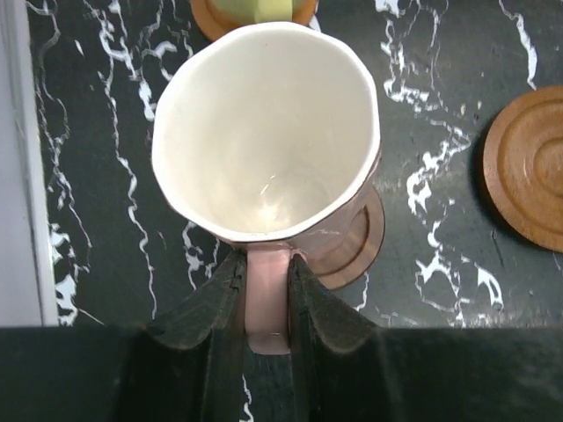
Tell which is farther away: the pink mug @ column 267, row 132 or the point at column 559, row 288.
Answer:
the point at column 559, row 288
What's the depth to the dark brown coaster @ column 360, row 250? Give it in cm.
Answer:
24.2 cm
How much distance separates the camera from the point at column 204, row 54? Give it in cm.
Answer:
14.2 cm
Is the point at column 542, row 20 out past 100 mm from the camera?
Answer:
yep
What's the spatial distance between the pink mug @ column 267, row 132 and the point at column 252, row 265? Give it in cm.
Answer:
6.8 cm
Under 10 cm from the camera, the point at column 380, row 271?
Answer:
nope
